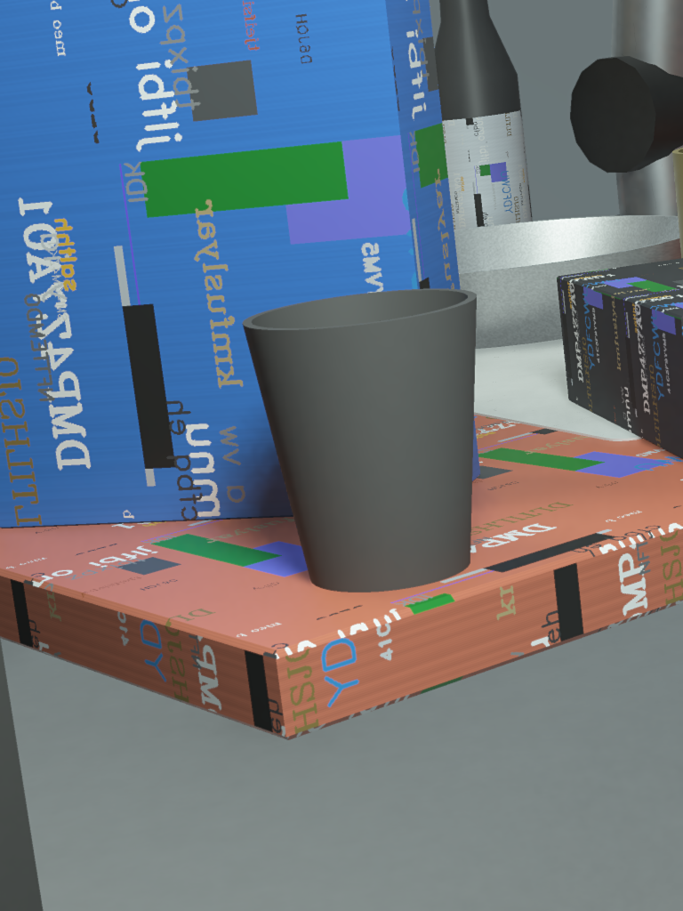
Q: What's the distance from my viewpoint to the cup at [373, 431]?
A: about 68.2 cm
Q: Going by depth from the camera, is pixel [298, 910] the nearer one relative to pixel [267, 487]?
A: no
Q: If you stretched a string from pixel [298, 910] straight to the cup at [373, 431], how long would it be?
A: about 200.3 cm
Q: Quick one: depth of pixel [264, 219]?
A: about 79.9 cm
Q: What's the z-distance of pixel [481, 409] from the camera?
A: about 99.1 cm
